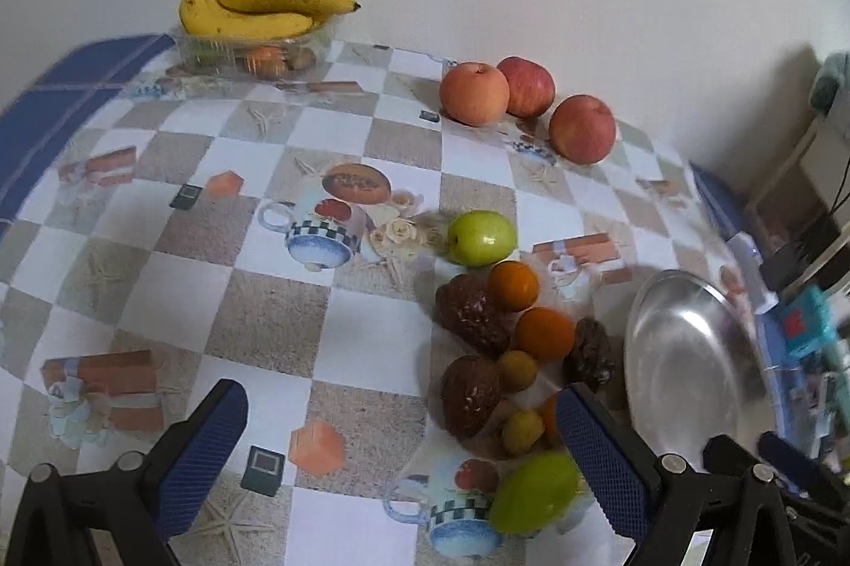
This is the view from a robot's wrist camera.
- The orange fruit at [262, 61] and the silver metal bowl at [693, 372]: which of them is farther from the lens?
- the orange fruit
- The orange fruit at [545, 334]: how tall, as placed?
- around 30 millimetres
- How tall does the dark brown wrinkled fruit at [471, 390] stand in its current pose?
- around 28 millimetres
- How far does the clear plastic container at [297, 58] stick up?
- around 44 millimetres
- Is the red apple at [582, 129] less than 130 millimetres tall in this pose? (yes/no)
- yes
